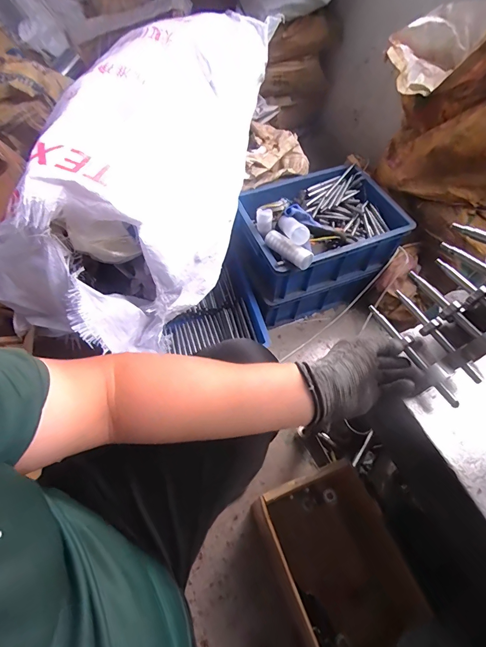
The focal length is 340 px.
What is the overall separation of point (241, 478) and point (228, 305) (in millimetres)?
612

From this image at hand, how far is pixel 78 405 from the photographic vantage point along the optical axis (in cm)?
33.0

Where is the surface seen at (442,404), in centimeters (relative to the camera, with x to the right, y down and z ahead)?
(27.3, 10.9, 48.9)

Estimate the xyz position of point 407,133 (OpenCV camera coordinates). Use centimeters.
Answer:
(51.9, -60.6, 107.7)

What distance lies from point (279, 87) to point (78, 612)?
1.706 metres

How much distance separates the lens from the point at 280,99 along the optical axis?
148.0 centimetres

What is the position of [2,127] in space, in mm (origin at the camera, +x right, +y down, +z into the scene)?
(-797, -651, 1058)

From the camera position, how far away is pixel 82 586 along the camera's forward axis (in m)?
0.289

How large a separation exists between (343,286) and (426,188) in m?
0.361

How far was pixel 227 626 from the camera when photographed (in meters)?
0.705

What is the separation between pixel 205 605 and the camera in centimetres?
72.2

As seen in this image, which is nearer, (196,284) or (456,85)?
(196,284)

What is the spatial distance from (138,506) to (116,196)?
473 mm

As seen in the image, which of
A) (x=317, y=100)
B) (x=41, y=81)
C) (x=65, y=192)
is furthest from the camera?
(x=317, y=100)

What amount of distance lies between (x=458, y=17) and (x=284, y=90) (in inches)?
29.67

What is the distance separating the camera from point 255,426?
392 mm

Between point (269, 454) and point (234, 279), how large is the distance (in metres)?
0.480

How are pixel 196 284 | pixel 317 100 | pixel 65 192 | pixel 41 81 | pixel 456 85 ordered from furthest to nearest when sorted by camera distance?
pixel 317 100 > pixel 41 81 > pixel 456 85 > pixel 196 284 > pixel 65 192

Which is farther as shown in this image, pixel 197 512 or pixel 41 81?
pixel 41 81

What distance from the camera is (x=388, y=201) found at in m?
0.949

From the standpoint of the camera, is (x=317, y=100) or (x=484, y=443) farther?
(x=317, y=100)

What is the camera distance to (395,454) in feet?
2.456

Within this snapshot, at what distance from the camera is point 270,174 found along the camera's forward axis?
3.172 feet
